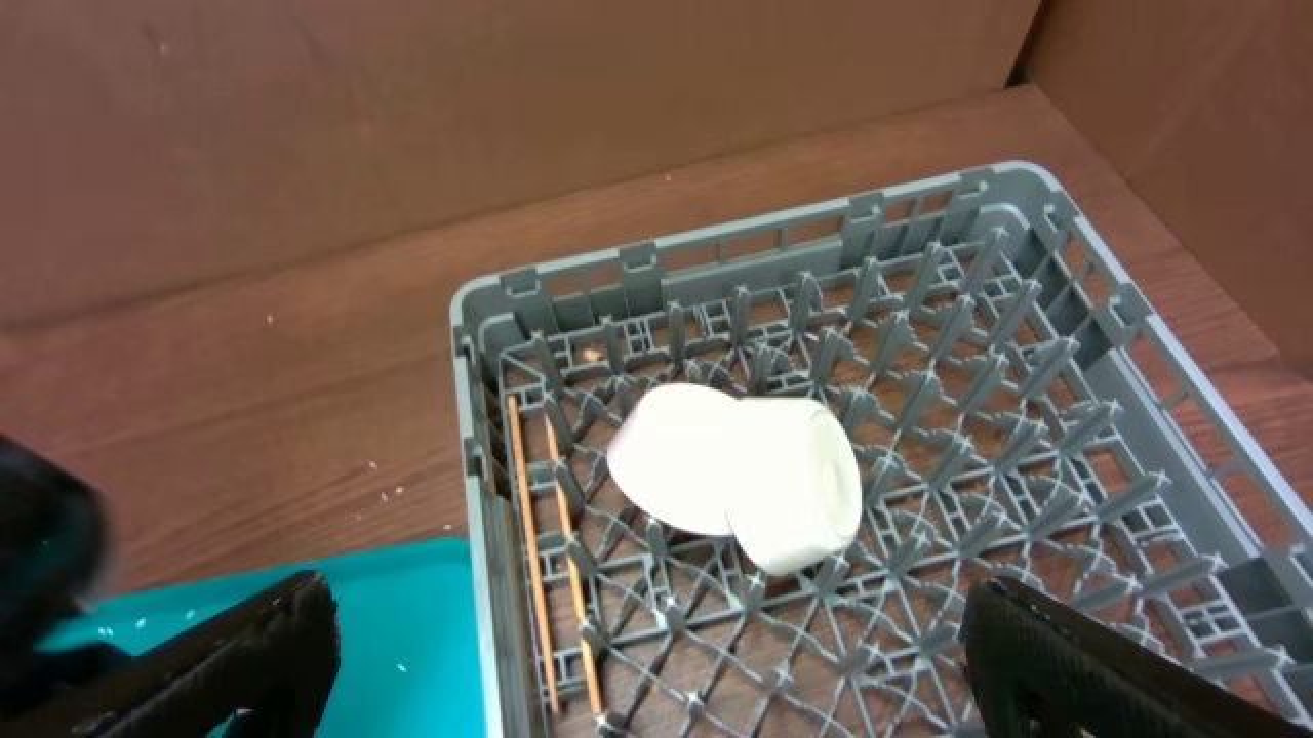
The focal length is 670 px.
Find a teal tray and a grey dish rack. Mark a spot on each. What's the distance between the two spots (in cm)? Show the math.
Teal tray: pixel (407, 693), depth ≈ 46.0 cm
Grey dish rack: pixel (932, 304), depth ≈ 58.3 cm
Difference across the image ≈ 50.4 cm
Depth difference = 58.3 − 46.0 = 12.3 cm
Straight-line distance = √(difference across the image² + depth difference²) = √(50.4² + 12.3²) = 51.9 cm
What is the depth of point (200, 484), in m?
0.561
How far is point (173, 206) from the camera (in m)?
0.594
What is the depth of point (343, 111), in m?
0.559
